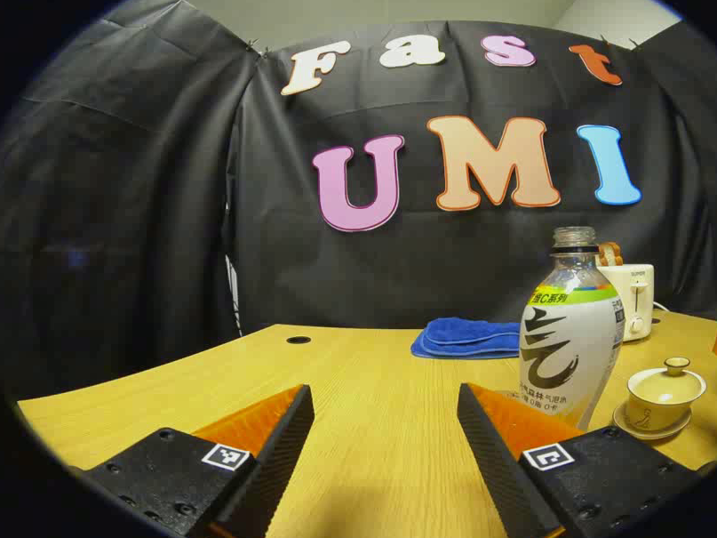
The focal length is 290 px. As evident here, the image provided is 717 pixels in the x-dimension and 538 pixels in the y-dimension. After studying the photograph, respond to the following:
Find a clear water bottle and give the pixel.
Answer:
[570, 330]

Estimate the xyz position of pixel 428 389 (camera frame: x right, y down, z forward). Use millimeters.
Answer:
(85, 173, 323)

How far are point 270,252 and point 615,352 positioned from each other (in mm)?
792

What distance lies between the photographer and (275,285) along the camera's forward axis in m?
0.80

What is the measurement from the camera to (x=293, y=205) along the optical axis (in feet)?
2.62

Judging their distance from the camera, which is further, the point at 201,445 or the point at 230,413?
the point at 230,413

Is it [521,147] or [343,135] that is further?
[343,135]

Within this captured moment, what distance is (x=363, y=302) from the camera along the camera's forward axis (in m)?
0.76

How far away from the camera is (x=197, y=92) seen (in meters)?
0.65

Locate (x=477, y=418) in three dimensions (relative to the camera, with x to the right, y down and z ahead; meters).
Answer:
(0.050, 0.075, 0.101)

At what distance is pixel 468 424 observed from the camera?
0.11 meters

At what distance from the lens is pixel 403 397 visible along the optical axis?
0.999 ft

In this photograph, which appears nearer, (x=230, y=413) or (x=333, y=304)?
(x=230, y=413)

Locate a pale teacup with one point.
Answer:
(665, 388)

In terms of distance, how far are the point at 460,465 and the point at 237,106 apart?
1.15m

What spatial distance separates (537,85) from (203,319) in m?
1.28

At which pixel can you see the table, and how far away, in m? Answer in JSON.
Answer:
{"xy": [370, 383], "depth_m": 0.352}

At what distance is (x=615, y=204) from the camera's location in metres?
0.52

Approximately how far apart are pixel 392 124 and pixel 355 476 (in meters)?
0.89

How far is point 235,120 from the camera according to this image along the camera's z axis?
0.78m
